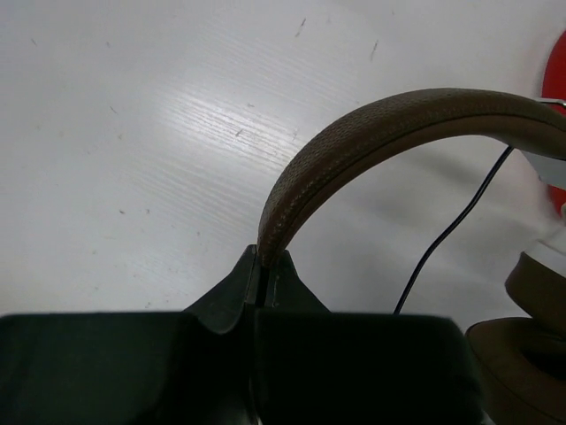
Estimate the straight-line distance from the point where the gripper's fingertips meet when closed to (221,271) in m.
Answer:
0.183

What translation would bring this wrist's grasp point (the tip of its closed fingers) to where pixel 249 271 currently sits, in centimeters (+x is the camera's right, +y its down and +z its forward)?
(-0.4, 0.1, -3.9)

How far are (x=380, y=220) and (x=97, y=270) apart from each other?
0.269 m

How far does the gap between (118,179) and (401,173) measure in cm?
25.4

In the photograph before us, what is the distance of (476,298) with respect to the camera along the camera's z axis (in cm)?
30.5

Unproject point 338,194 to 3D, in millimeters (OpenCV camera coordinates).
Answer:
(48, -19, 304)

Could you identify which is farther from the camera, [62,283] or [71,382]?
[62,283]

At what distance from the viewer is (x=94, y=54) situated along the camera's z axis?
307 millimetres

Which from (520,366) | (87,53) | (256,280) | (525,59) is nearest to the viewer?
(256,280)

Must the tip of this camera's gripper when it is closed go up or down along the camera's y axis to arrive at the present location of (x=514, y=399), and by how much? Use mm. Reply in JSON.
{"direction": "down", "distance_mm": 61}

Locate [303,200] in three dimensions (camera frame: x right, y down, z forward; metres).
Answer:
(0.007, -0.005, 0.111)

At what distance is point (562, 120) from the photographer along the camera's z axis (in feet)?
0.375

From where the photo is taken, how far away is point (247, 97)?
11.84 inches

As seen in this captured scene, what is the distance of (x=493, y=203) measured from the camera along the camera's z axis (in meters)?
0.294

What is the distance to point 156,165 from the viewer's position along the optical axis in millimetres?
314

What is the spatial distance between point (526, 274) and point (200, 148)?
10.06 inches

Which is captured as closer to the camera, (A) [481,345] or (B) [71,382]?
(B) [71,382]

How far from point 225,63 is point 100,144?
13.6cm

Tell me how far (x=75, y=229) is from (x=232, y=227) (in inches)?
5.99

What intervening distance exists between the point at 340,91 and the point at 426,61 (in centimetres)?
7.5

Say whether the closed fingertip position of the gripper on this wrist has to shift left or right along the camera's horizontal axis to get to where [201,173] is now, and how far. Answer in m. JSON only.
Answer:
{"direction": "left", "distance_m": 0.067}

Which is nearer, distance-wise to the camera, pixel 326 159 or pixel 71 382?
pixel 71 382

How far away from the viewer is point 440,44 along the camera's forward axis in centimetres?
28.3

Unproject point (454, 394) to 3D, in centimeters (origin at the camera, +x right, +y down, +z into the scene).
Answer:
(1.5, 1.5, 3.0)

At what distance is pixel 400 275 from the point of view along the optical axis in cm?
30.8

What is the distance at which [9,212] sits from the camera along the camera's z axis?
33.2cm

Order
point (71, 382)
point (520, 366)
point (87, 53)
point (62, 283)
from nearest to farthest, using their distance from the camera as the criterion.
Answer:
point (71, 382)
point (520, 366)
point (87, 53)
point (62, 283)
